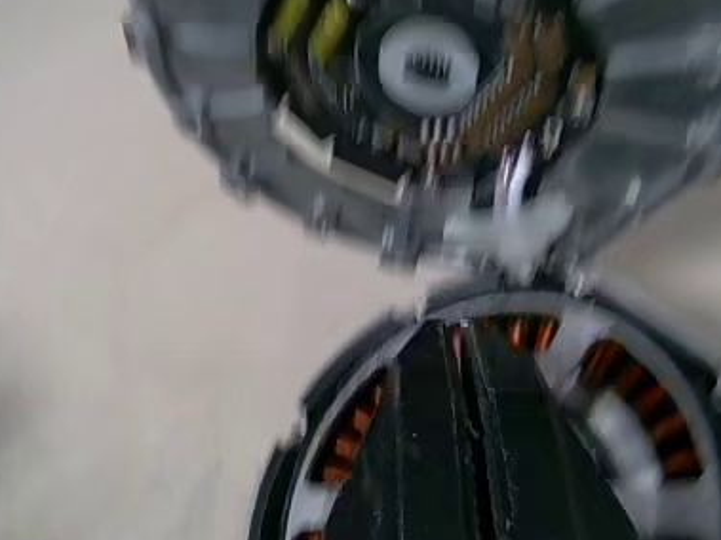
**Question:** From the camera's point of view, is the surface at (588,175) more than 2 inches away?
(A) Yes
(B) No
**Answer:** (A)

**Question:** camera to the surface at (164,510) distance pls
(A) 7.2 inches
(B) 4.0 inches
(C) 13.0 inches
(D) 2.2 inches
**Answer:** (A)

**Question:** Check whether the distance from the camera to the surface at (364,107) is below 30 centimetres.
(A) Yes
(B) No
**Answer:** (A)

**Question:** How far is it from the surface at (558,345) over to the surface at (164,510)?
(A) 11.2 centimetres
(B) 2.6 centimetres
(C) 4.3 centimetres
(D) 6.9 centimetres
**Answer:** (A)

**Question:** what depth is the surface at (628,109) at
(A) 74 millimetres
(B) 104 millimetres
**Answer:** (B)

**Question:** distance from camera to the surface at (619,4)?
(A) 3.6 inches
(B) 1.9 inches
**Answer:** (A)

